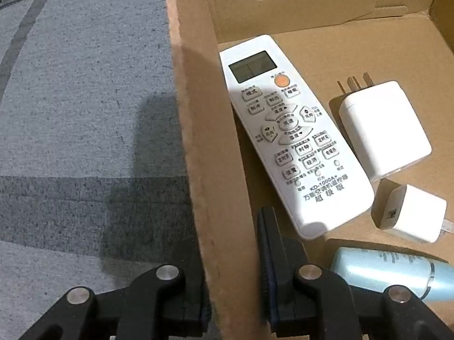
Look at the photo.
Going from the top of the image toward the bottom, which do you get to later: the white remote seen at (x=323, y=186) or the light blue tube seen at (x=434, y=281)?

the light blue tube

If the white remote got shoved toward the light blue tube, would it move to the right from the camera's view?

yes

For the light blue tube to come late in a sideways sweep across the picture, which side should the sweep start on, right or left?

left

